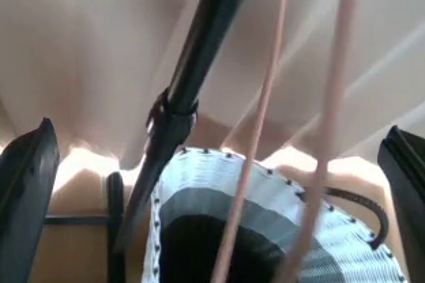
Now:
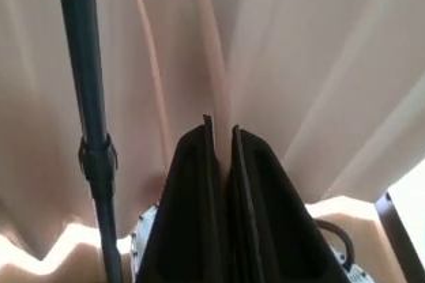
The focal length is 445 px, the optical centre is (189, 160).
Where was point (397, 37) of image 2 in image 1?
out of view
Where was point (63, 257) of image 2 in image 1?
[65, 180]
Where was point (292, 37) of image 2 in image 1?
out of view
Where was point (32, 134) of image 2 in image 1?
[57, 50]
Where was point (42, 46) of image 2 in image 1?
out of view
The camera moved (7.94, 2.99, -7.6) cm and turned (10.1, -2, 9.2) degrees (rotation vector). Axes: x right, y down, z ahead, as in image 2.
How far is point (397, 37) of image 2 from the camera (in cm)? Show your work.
In image 1: out of view, so can't triangulate
Estimated depth ≈ 70.5 cm
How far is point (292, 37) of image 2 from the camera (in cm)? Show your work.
In image 1: out of view, so can't triangulate
Estimated depth ≈ 68.3 cm
